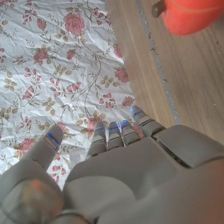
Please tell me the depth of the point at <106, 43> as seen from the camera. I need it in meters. 0.549m.
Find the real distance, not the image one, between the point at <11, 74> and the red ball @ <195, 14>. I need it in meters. 0.605m.
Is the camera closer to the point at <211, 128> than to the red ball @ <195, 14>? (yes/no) No.
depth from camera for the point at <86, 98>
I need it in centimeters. 50.3cm.
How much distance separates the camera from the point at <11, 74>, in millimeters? 514mm.
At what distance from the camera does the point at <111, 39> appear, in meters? 0.551m.
